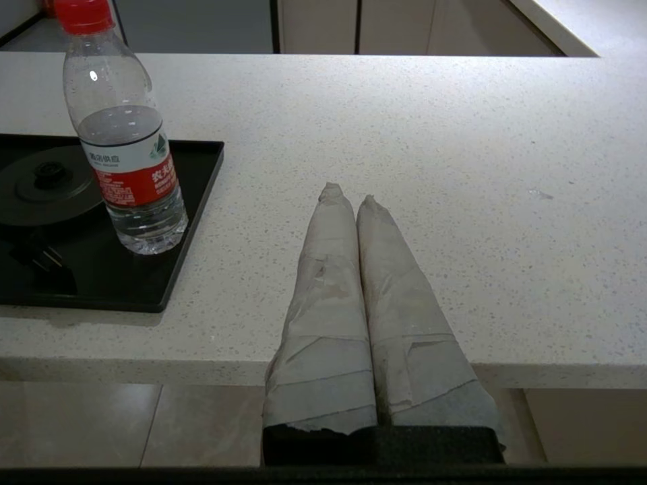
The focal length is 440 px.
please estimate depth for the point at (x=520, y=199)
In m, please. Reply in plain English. In camera coordinates, the point at (x=520, y=199) has a depth of 0.473 metres.
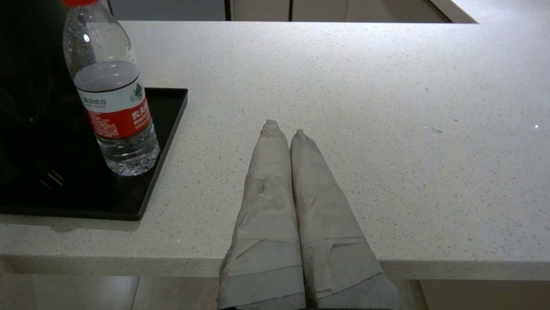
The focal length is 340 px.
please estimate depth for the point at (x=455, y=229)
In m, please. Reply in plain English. In camera coordinates, the point at (x=455, y=229) has a depth of 0.363 metres.
